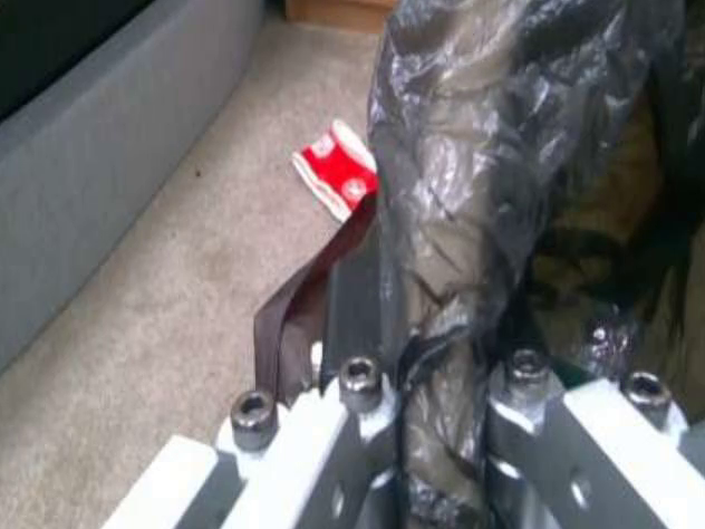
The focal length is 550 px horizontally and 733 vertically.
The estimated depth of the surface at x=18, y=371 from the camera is 62 centimetres.
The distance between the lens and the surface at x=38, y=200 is 60 centimetres.
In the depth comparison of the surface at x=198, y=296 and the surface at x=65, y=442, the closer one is the surface at x=65, y=442.
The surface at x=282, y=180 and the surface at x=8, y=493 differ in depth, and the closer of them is the surface at x=8, y=493.
